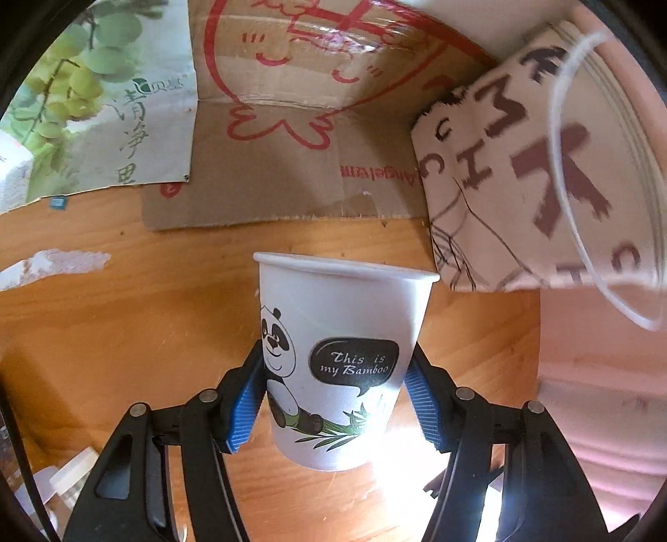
Give a pixel on a wooden table, and its distance along the optical axis in cm. (Use "null" if it's out of view.)
(125, 333), 10.9cm
